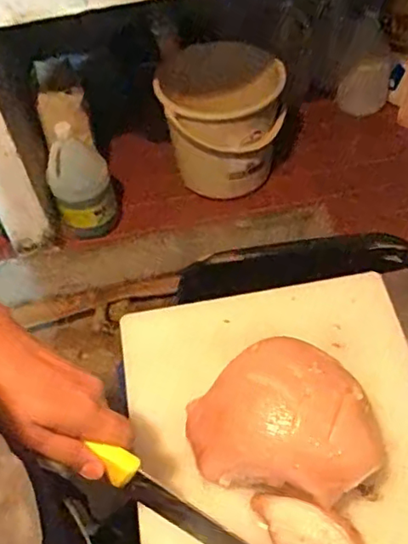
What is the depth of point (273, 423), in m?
0.486
